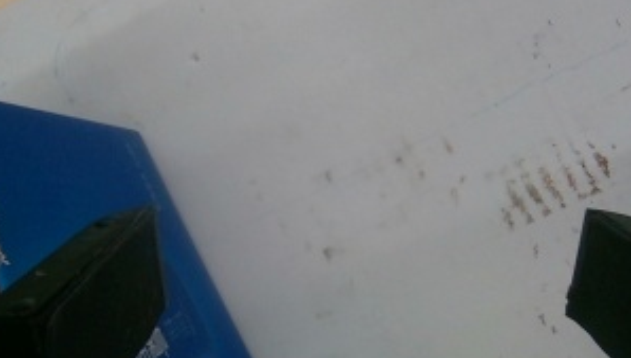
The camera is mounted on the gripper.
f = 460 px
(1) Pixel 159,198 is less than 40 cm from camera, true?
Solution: Yes
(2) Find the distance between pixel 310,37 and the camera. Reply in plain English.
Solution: 30.2 cm or so.
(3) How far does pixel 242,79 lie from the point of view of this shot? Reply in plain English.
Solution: Around 30.8 cm.
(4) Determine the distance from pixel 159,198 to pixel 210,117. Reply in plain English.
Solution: I'd say 6.3 cm.
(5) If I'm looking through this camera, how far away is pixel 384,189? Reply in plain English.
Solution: Estimated at 29.9 cm.
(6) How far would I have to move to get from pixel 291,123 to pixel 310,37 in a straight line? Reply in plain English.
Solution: About 5.7 cm.
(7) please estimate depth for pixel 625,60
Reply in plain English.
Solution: The depth is 28.0 cm.
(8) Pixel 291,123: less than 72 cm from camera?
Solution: Yes
